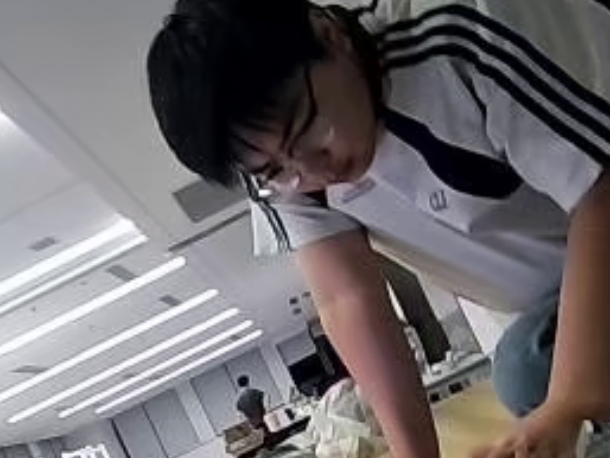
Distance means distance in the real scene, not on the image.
the spot at pixel (388, 207) / the spot at pixel (447, 103) distance: 15 cm
the spot at pixel (399, 103) depth: 90 cm
the spot at pixel (205, 162) observed depth: 79 cm
farthest of the spot at pixel (312, 62) and the spot at pixel (388, 207): the spot at pixel (388, 207)
d(the spot at pixel (399, 103), the spot at pixel (554, 86)): 17 cm
lens-to-spot at pixel (608, 449) distance: 8 cm
point-to-point distance the spot at pixel (608, 449)–the spot at pixel (312, 62): 76 cm
